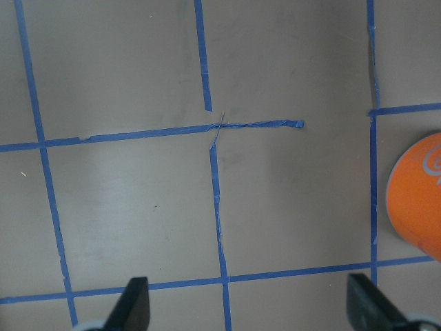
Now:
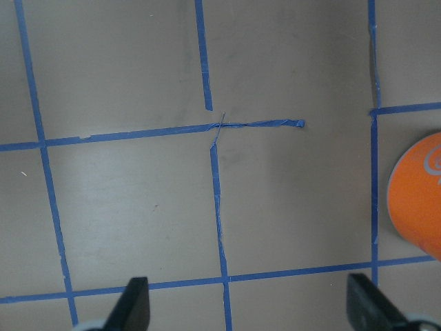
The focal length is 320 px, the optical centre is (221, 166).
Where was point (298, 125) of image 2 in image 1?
[297, 126]
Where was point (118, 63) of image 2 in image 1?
[118, 63]
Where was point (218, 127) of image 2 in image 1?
[218, 128]
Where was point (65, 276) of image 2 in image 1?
[64, 277]
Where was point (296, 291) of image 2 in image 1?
[296, 291]
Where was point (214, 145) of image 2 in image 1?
[214, 145]
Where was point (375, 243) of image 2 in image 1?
[375, 243]
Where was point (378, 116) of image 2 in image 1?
[377, 116]
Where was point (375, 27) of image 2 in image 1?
[374, 28]
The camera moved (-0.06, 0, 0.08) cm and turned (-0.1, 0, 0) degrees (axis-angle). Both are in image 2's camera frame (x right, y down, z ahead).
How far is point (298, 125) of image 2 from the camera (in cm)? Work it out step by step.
Match in image 1: (297, 126)
Lens distortion: small
Corrected for the turn = (297, 126) rotated by (0.1, 0, 0) degrees = (297, 125)
Shift in x = 297 - 298 = -1 px, too small to triangulate
Estimated depth ≈ 46.5 cm
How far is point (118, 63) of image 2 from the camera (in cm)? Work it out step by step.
Match in image 1: (118, 63)
Lens distortion: small
Corrected for the turn = (118, 63) rotated by (0.1, 0, 0) degrees = (118, 62)
Shift in y = 62 - 63 = -1 px, too small to triangulate
Estimated depth ≈ 44.4 cm
